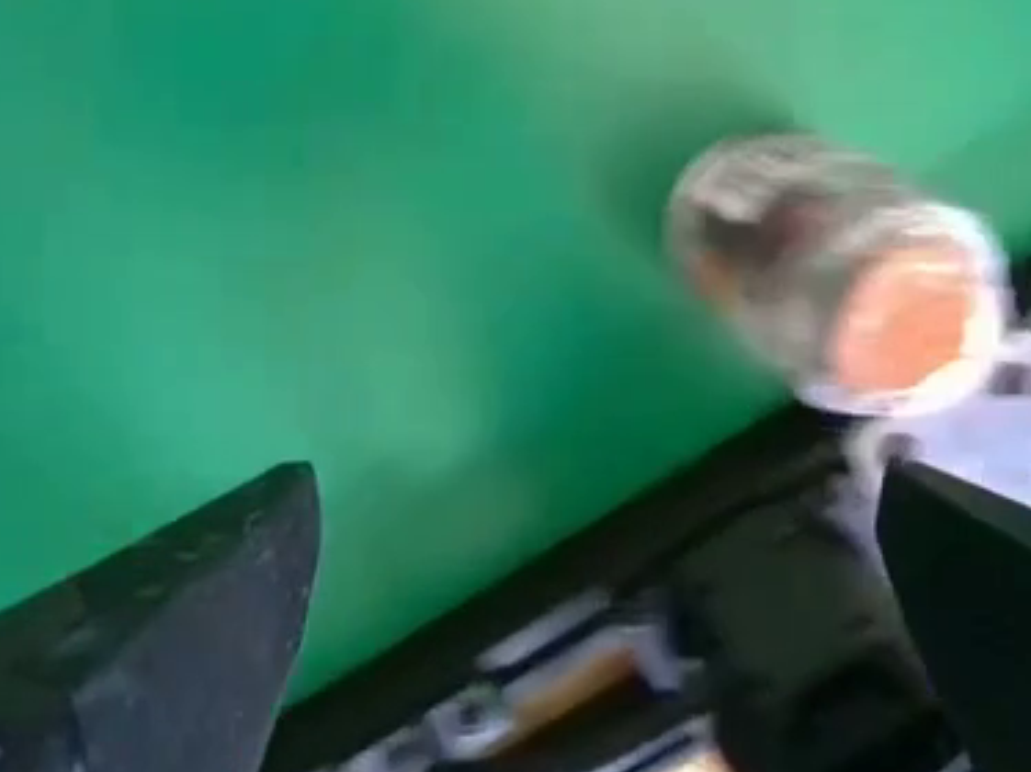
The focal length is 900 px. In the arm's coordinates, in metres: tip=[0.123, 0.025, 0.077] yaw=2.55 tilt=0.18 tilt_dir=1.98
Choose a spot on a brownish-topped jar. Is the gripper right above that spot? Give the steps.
Brownish-topped jar: pixel (836, 274)
Going straight down, the gripper lands at: (512, 257)
Error right in the image ≈ 0.047 m
Error up in the image ≈ 0.011 m
Image right, in the arm's axes = (cos(yaw), sin(yaw)) = (cos(2.55), sin(2.55)) = (-0.830, 0.558)
Image up, in the arm's axes = (-sin(yaw), cos(yaw)) = (-0.558, -0.830)
Move = error right × image right + error up × image up = 0.047 × (-0.830, 0.558) + 0.011 × (-0.558, -0.830) = (-0.045, 0.017) m
Goal = tip + move = (0.123, 0.025) + (-0.045, 0.017) = (0.078, 0.042) m
Length of the move = √((-0.045)² + 0.017²) = 0.048 m
Lined up (within 0.02 m)? 0.048 ≥ 0.02, so no
